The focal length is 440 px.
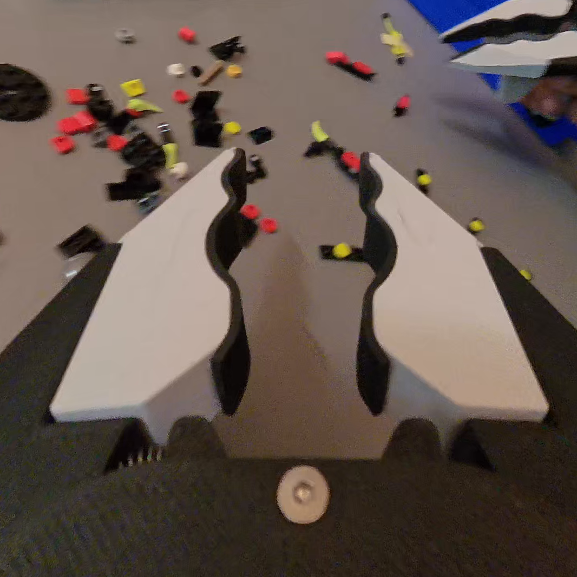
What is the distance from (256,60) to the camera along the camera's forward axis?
0.282m

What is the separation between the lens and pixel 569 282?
36.1 cm

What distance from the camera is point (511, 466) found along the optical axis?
0.061m

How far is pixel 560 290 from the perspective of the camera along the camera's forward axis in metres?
0.348

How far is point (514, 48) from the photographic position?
10.71 inches

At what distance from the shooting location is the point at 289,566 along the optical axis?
0.052m

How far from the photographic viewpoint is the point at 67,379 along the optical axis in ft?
0.238

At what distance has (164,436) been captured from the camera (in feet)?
0.236

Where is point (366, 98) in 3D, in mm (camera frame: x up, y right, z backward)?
(158, 65, -329)

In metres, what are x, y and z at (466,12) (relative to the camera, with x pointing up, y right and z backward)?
(0.302, 0.196, -0.411)

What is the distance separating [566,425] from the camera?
0.065 m
